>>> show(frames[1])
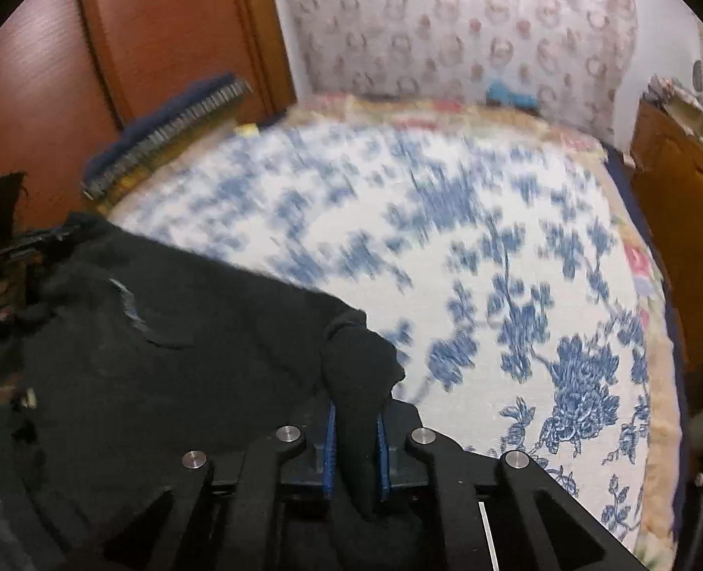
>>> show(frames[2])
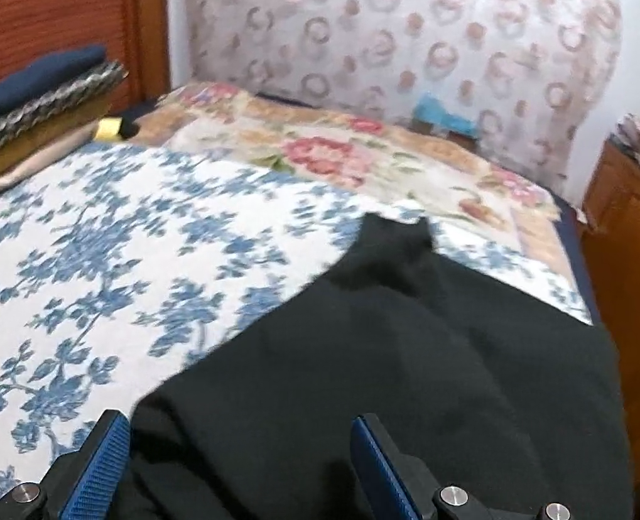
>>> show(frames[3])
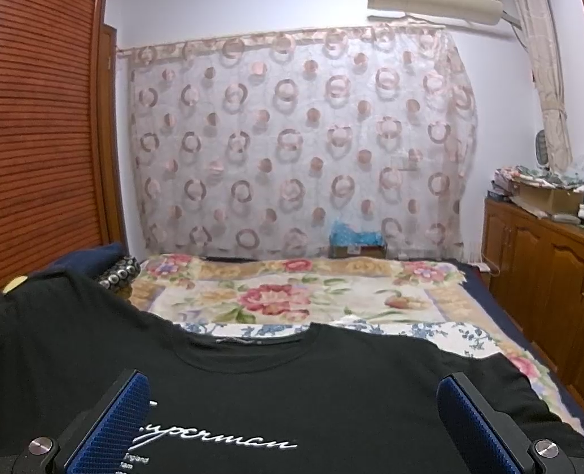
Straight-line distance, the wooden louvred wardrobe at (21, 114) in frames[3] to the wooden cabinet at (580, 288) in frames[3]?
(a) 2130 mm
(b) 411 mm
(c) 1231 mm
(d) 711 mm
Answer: (a) 2130 mm
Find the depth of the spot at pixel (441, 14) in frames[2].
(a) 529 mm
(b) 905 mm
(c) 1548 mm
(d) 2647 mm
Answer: (c) 1548 mm
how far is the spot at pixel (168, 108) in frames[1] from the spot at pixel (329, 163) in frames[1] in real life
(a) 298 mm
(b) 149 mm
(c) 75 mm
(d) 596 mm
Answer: (a) 298 mm
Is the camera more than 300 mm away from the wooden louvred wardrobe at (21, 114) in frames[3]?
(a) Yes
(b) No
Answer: (a) Yes
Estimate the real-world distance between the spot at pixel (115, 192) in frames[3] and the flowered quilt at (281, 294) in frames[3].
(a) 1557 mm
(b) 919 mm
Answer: (a) 1557 mm
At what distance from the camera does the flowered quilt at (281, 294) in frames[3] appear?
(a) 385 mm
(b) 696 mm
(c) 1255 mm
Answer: (c) 1255 mm
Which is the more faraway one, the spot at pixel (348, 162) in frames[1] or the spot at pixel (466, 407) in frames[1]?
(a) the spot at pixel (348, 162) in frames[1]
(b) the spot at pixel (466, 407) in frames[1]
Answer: (a) the spot at pixel (348, 162) in frames[1]
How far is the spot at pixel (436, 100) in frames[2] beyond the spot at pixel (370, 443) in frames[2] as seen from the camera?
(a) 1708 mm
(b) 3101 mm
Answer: (a) 1708 mm
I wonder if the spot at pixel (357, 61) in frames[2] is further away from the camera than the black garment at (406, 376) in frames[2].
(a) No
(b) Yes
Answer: (b) Yes
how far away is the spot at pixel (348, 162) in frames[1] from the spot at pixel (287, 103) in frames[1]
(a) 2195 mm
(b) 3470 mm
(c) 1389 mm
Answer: (a) 2195 mm
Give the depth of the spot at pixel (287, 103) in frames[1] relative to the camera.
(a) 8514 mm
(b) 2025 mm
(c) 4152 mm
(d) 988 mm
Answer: (b) 2025 mm
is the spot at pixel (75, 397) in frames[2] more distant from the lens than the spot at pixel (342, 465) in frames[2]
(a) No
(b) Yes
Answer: (b) Yes
